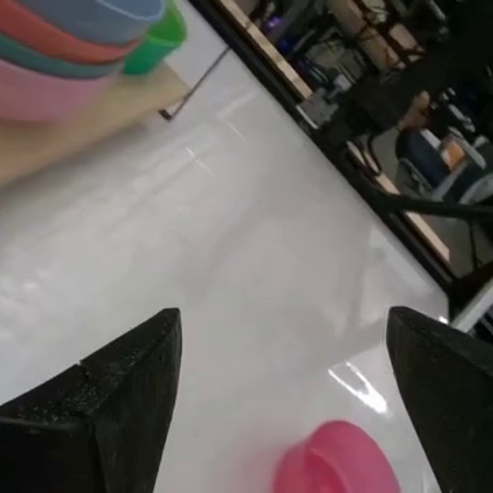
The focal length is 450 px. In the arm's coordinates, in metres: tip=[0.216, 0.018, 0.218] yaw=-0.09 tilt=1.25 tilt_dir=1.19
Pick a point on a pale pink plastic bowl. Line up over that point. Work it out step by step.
Pale pink plastic bowl: at (8, 93)
Going straight down, the gripper lands: below the image
Gap right in the image ≈ -0.095 m
Gap up in the image ≈ 0.175 m
Image right, in the arm's axes = (cos(yaw), sin(yaw)) = (cos(-0.09), sin(-0.09)) = (0.996, -0.090)
Image up, in the arm's axes = (-sin(yaw), cos(yaw)) = (0.090, 0.996)
Move = gap right * image right + gap up * image up = -0.095 * (0.996, -0.090) + 0.175 * (0.090, 0.996) = (-0.079, 0.183) m
Goal = tip + move = (0.216, 0.018) + (-0.079, 0.183) = (0.137, 0.201) m
Distance to move = sqrt((-0.079)^2 + 0.183^2) = 0.199 m
Lined up before moving (within 0.02 m)? 0.199 >= 0.02, so no
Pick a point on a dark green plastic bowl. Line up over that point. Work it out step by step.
Dark green plastic bowl: at (166, 34)
Going straight down, the gripper lands: below the image
Gap right in the image ≈ -0.026 m
Gap up in the image ≈ 0.390 m
Image right, in the arm's axes = (cos(yaw), sin(yaw)) = (cos(-0.09), sin(-0.09)) = (0.996, -0.090)
Image up, in the arm's axes = (-sin(yaw), cos(yaw)) = (0.090, 0.996)
Move = gap right * image right + gap up * image up = -0.026 * (0.996, -0.090) + 0.390 * (0.090, 0.996) = (0.009, 0.391) m
Goal = tip + move = (0.216, 0.018) + (0.009, 0.391) = (0.225, 0.409) m
Distance to move = sqrt(0.009^2 + 0.391^2) = 0.391 m
Lined up before moving (within 0.02 m)? 0.391 >= 0.02, so no
